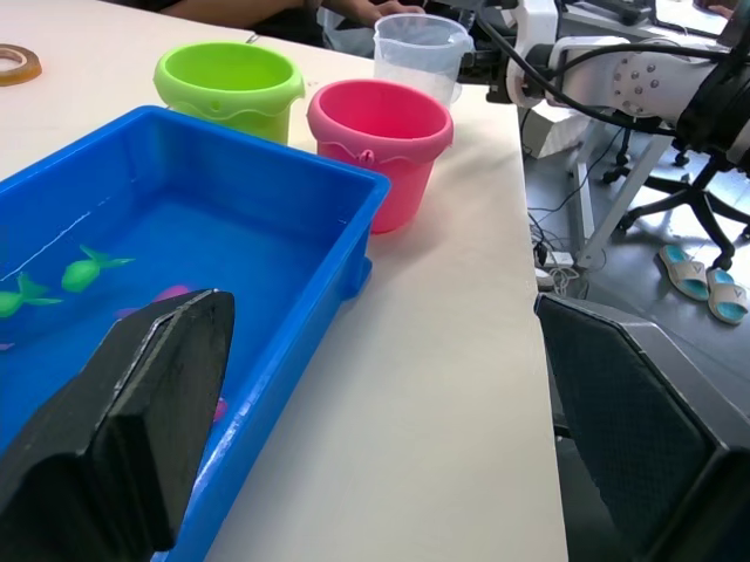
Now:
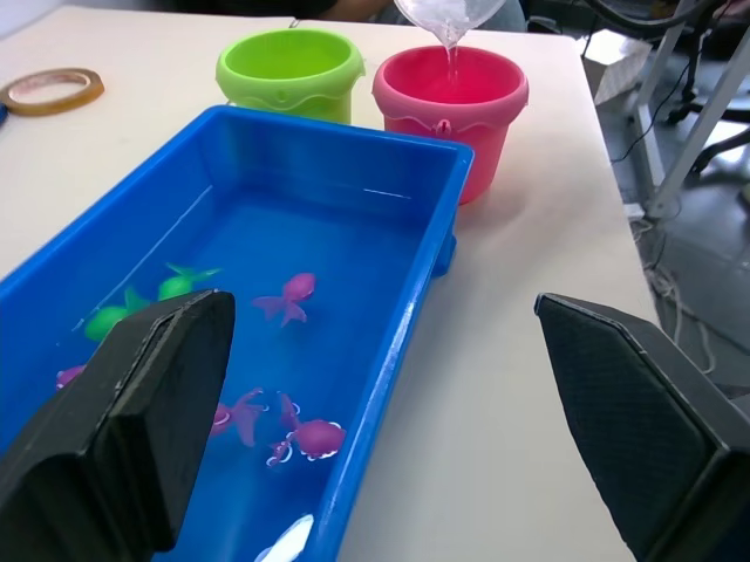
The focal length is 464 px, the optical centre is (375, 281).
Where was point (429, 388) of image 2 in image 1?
[318, 404]
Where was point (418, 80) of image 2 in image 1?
[355, 110]
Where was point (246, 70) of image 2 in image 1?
[184, 76]
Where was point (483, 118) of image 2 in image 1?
[405, 153]
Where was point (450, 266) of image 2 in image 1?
[362, 289]
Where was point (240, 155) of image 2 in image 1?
[167, 157]
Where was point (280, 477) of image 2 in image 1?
hidden
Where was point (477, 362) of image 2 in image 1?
[370, 384]
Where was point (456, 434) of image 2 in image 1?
[337, 452]
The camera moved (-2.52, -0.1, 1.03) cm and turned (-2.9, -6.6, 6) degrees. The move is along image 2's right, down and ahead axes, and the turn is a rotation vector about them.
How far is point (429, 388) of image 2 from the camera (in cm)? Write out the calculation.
Match in image 1: (318, 404)
Lens distortion: small
Without the rotation = (318, 404) rotated by (2.9, 6.6, -6) degrees = (384, 381)
Disparity in x = 384 - 429 = -45 px
Pixels from centre = 384 - 375 = 9 px
Depth = (focal length × move right - pixels from centre × move ahead) / disparity = (464 × (-2.52) - 9 × 1.03) / (-45) = (-1169.28 - 9.27) / (-45) = -1178.55 / (-45) = 26.2 cm
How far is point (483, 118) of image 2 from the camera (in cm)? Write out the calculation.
Match in image 1: (405, 153)
Lens distortion: small
Without the rotation = (405, 153) rotated by (2.9, 6.6, -6) degrees = (445, 120)
Disparity in x = 445 - 483 = -38 px
Pixels from centre = 445 - 375 = 70 px
Depth = (focal length × move right - pixels from centre × move ahead) / disparity = (464 × (-2.52) - 70 × 1.03) / (-38) = (-1169.28 - 72.1) / (-38) = -1241.38 / (-38) = 32.7 cm
